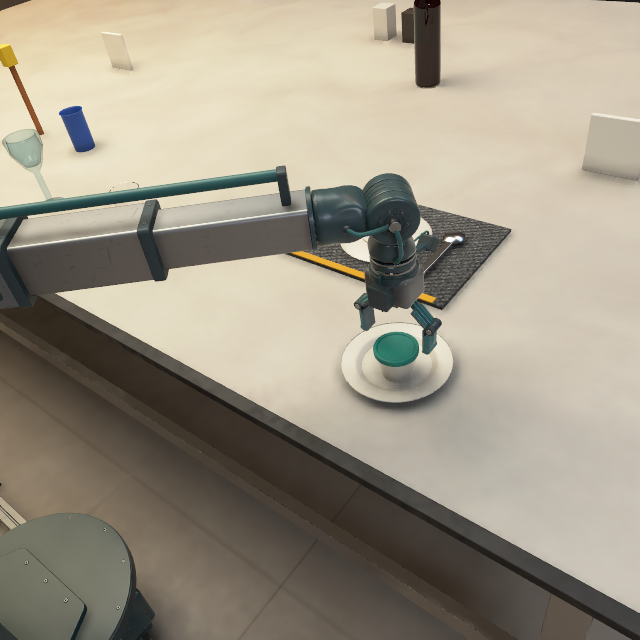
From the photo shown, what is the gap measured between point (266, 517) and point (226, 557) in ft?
0.483

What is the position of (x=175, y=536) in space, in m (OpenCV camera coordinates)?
(-0.394, 0.590, 1.672)

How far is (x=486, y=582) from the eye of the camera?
147.2 centimetres

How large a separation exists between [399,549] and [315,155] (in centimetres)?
103.9

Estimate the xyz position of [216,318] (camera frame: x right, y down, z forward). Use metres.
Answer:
(-0.194, -0.003, 1.148)

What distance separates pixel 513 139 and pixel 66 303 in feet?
3.670

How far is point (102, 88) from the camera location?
87.61 inches

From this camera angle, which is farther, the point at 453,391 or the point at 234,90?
the point at 234,90

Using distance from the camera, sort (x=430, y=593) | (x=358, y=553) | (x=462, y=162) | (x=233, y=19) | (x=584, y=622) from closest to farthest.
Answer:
(x=584, y=622) < (x=430, y=593) < (x=358, y=553) < (x=462, y=162) < (x=233, y=19)

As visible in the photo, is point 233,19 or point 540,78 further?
point 233,19

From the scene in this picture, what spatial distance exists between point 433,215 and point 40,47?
2.321 meters

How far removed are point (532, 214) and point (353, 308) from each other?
1.495ft

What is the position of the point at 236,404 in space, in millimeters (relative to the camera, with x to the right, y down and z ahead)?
(-132, 134, 971)

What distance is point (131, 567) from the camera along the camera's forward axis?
4.477 ft

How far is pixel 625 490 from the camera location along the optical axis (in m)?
0.782

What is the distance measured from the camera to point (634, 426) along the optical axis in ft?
2.796

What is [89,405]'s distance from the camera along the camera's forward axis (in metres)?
2.091

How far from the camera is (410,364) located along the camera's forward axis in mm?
937

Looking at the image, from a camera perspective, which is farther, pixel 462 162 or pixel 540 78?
pixel 540 78

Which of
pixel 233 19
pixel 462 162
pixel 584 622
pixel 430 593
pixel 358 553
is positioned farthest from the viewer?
pixel 233 19

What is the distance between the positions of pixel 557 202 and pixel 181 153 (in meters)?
1.010

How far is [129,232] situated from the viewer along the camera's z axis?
2.456ft

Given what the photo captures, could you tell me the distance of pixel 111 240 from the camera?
751 mm
